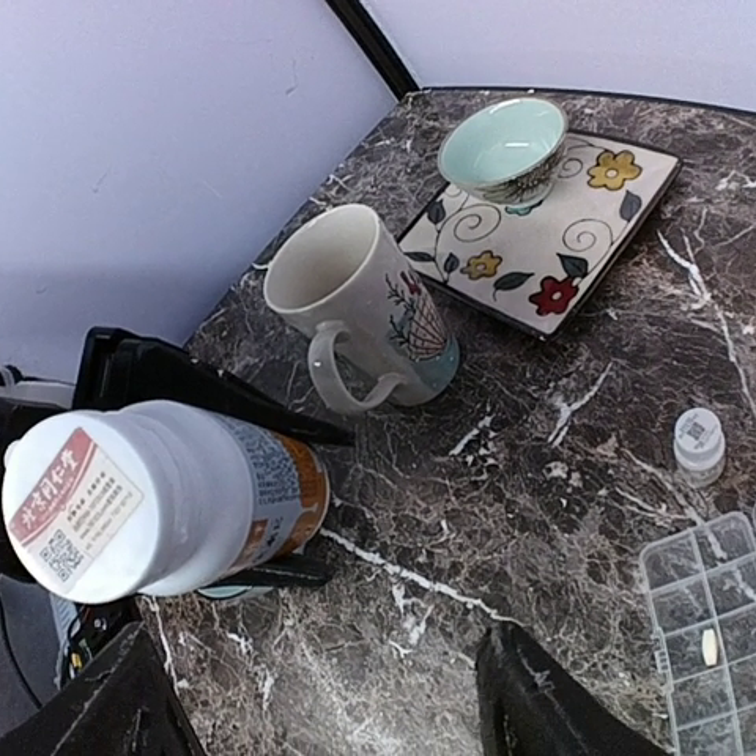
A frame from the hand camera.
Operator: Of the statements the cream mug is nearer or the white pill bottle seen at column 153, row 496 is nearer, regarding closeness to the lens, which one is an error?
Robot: the cream mug is nearer
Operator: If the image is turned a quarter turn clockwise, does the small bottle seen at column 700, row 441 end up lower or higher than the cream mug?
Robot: lower
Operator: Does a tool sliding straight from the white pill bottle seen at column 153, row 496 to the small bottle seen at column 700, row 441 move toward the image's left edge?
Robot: no
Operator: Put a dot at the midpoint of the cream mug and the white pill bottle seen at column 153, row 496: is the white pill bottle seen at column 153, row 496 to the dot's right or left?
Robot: left
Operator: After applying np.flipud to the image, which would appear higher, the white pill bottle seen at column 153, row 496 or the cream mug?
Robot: the white pill bottle
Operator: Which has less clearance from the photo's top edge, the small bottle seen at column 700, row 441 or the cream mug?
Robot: the cream mug
